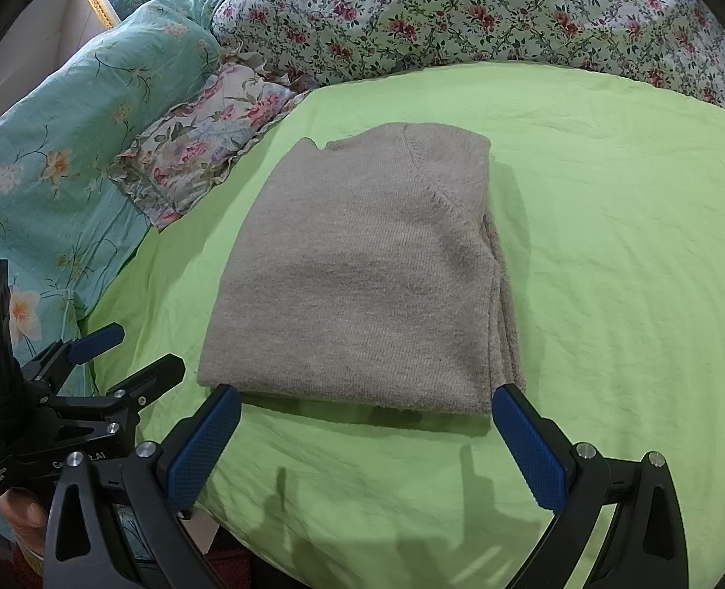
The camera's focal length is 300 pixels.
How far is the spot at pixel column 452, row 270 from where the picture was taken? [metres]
It's about 0.174m away.
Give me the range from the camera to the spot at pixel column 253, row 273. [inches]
Maybe 8.8in.
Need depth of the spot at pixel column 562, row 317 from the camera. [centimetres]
Around 17.2cm.
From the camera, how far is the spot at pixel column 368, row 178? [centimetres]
23.3cm, roughly.
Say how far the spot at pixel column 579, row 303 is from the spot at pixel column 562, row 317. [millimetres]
Approximately 19mm.
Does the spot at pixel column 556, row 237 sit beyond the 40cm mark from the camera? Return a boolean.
false
